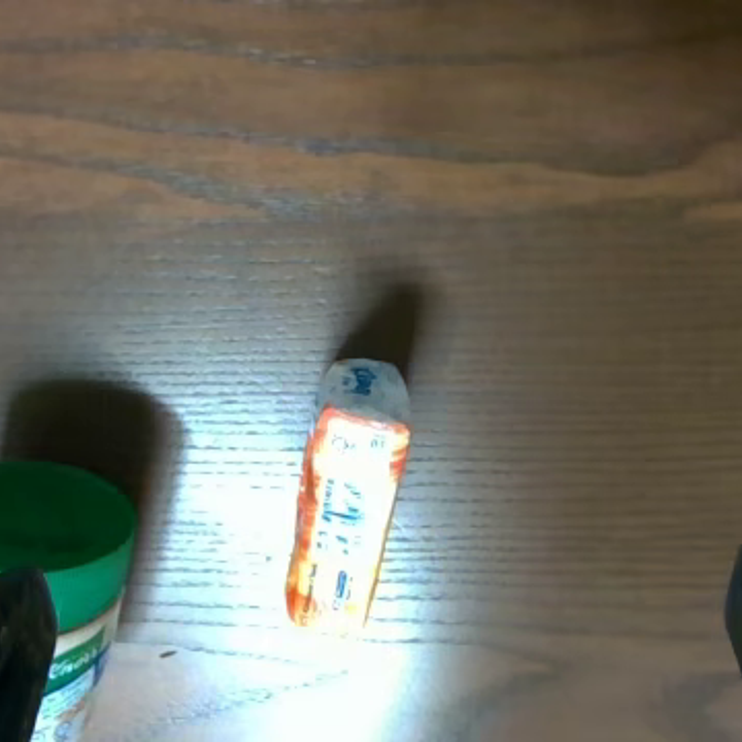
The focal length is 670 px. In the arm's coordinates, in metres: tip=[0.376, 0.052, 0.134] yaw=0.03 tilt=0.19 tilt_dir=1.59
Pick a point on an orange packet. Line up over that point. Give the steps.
Orange packet: pixel (355, 454)
Spot straight below the gripper: (375, 412)
Gap right in the image ≈ -0.006 m
Gap up in the image ≈ -0.012 m
Image right, in the arm's axes = (cos(yaw), sin(yaw)) = (cos(0.03), sin(0.03)) = (1.000, 0.030)
Image up, in the arm's axes = (-sin(yaw), cos(yaw)) = (-0.030, 1.000)
Move = gap right * image right + gap up * image up = -0.006 * (1.000, 0.030) + (-0.012) * (-0.030, 1.000) = (-0.006, -0.012) m
New position = tip + move = (0.376, 0.052) + (-0.006, -0.012) = (0.370, 0.040) m
Distance to move = sqrt((-0.006)^2 + (-0.012)^2) = 0.013 m
Lined up already (within 0.02 m)? 0.013 < 0.02, so yes
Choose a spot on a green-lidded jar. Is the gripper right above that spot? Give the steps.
Green-lidded jar: pixel (13, 514)
Spot straight below the gripper: (375, 412)
Gap right in the image ≈ -0.115 m
Gap up in the image ≈ -0.039 m
Image right, in the arm's axes = (cos(yaw), sin(yaw)) = (cos(0.03), sin(0.03)) = (1.000, 0.030)
Image up, in the arm's axes = (-sin(yaw), cos(yaw)) = (-0.030, 1.000)
Move = gap right * image right + gap up * image up = -0.115 * (1.000, 0.030) + (-0.039) * (-0.030, 1.000) = (-0.114, -0.042) m
New position = tip + move = (0.376, 0.052) + (-0.114, -0.042) = (0.262, 0.010) m
Distance to move = sqrt((-0.114)^2 + (-0.042)^2) = 0.121 m
Lined up (within 0.02 m)? 0.121 >= 0.02, so no
